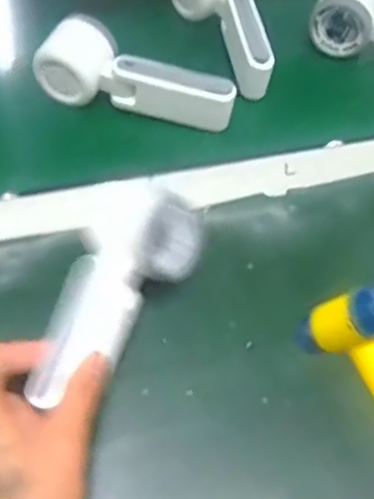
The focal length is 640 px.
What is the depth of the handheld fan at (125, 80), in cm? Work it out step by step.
Opposite edges: (40, 45), (225, 128)
Actual size: about 16.6 cm
Size in the image = sqrt((225 - 40)^2 + (128 - 45)^2) = 203 px
Depth = focal length * actual size / size in the image = 640 * 16.6 / 203 = 52.3 cm
